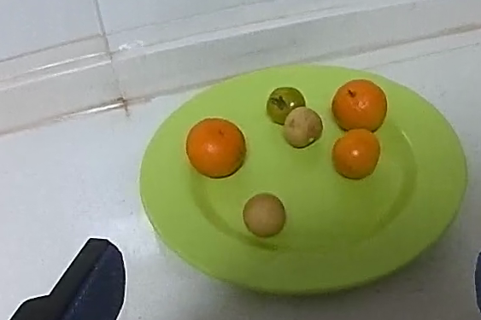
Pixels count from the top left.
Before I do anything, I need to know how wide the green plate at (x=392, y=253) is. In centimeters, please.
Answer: 21.6 cm
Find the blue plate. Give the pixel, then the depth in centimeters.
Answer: Can't see any blue plate
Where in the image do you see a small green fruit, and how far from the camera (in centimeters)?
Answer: (x=283, y=104), 38.9 cm
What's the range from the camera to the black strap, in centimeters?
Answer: No black strap in view
